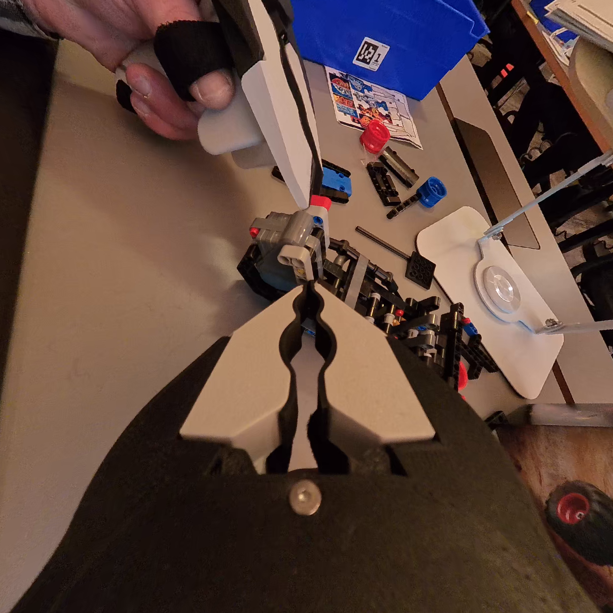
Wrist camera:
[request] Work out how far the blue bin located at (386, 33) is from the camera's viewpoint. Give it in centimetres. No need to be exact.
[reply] 33 cm
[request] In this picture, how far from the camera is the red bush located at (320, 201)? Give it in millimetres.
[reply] 156 mm
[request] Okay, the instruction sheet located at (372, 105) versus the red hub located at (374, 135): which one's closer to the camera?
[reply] the red hub
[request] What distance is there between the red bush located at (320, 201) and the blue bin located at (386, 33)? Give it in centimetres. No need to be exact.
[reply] 34 cm
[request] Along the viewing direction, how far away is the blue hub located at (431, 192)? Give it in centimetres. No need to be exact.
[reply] 33 cm
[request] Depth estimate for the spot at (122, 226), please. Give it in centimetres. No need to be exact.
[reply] 19 cm
